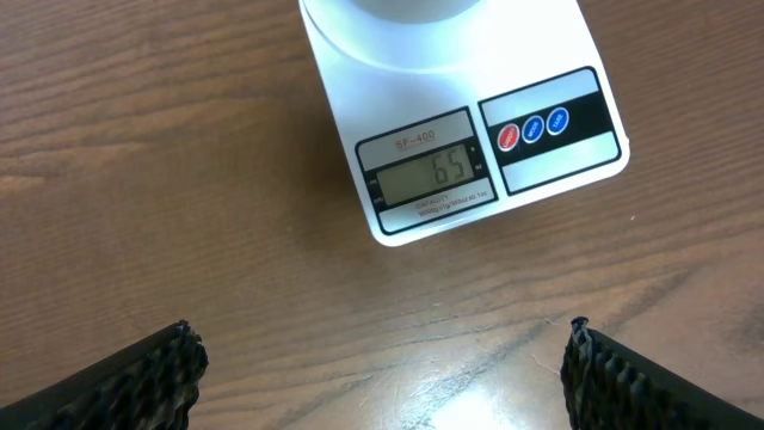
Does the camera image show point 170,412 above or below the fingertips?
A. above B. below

B. below

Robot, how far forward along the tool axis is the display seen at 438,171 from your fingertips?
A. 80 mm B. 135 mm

B. 135 mm

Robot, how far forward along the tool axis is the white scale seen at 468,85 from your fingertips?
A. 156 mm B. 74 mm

A. 156 mm

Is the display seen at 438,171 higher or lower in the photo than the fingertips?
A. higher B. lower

A. higher

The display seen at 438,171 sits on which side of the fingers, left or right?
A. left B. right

B. right

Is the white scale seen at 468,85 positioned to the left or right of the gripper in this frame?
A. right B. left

A. right

